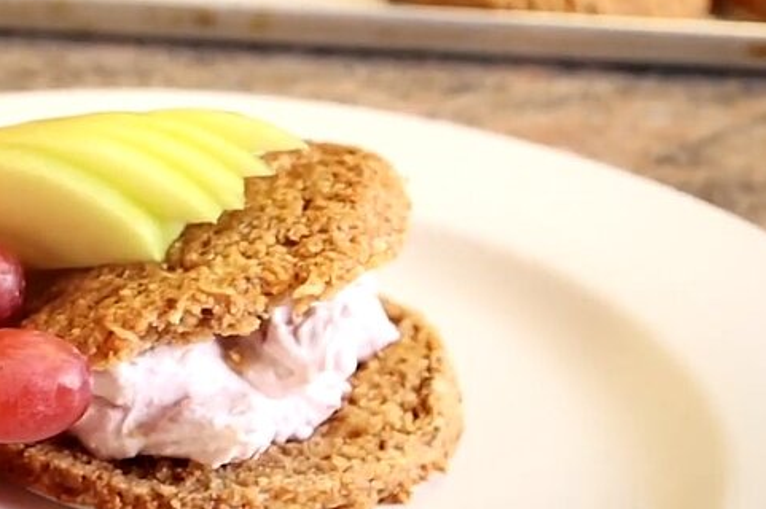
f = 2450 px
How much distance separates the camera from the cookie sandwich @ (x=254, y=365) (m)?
The distance from the camera to the cookie sandwich @ (x=254, y=365) is 0.432 metres.
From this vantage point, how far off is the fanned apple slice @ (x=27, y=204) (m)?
The fanned apple slice @ (x=27, y=204) has a depth from the camera of 0.429 metres.
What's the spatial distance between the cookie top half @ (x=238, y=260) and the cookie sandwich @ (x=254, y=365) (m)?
From the cookie top half @ (x=238, y=260) to the cookie sandwich @ (x=254, y=365) it is 0.021 metres.
